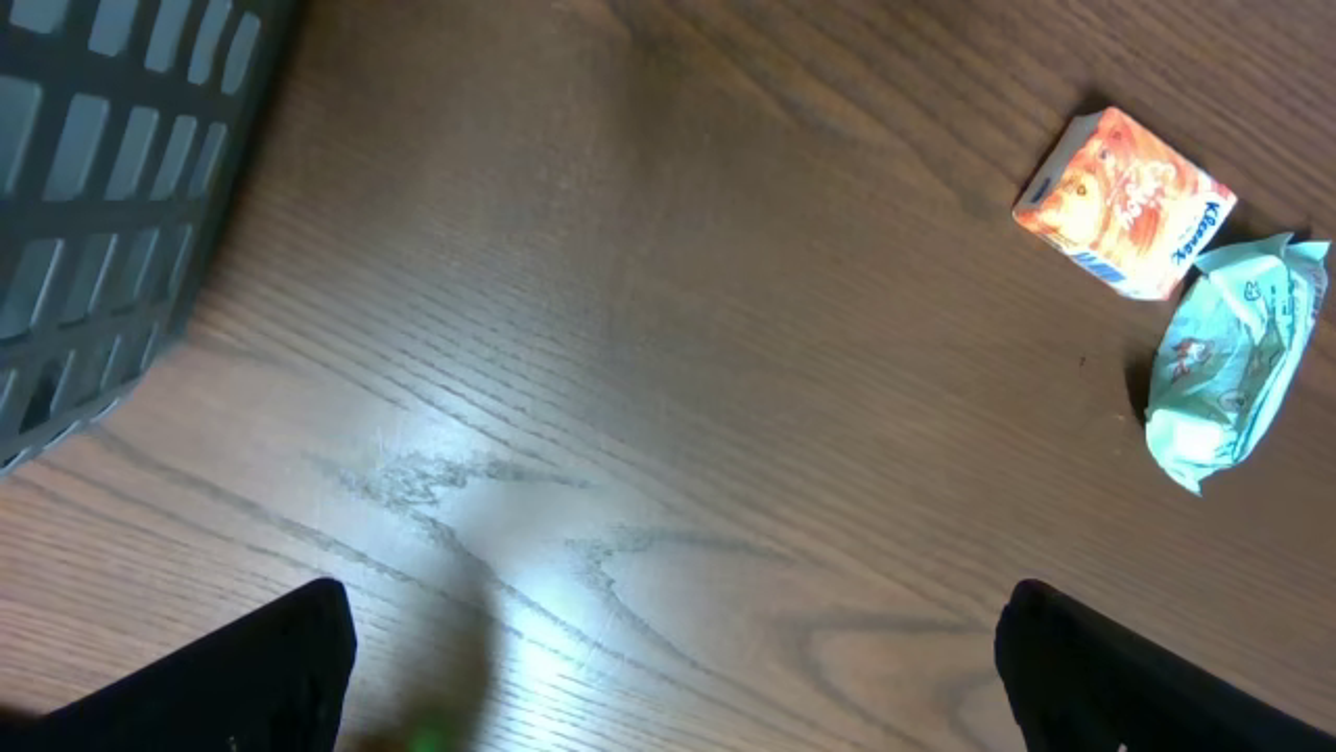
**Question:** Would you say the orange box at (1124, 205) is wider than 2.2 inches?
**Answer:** Yep.

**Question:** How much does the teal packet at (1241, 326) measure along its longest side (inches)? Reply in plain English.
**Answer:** 4.8 inches, roughly.

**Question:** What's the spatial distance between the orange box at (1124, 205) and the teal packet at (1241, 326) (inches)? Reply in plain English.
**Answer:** I'd say 3.5 inches.

